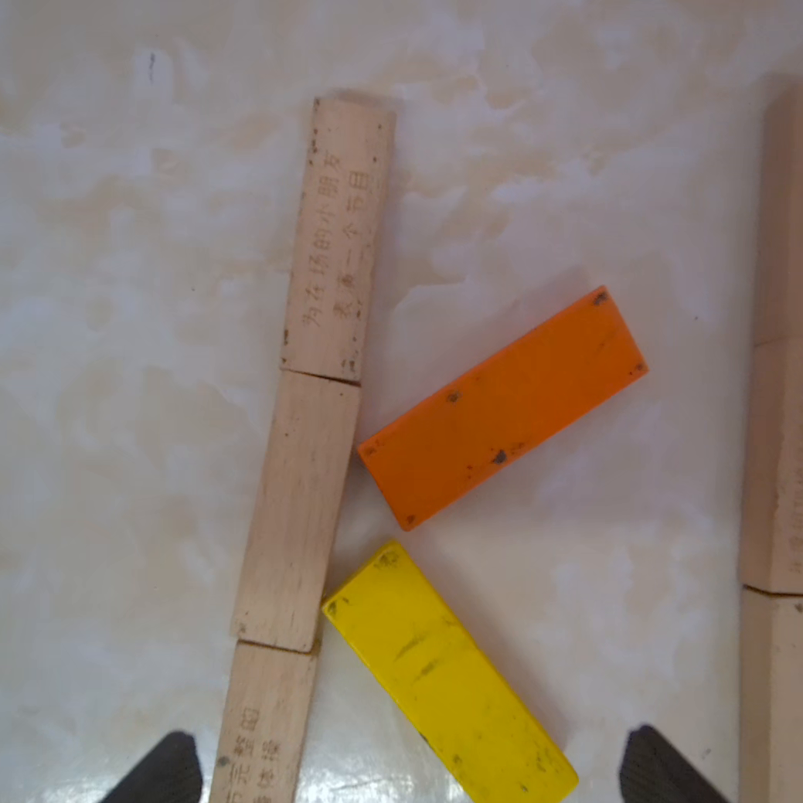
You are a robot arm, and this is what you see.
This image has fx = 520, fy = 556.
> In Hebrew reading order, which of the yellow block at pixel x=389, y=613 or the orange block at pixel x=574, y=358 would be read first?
the orange block
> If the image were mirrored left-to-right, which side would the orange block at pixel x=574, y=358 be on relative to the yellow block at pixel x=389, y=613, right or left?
left
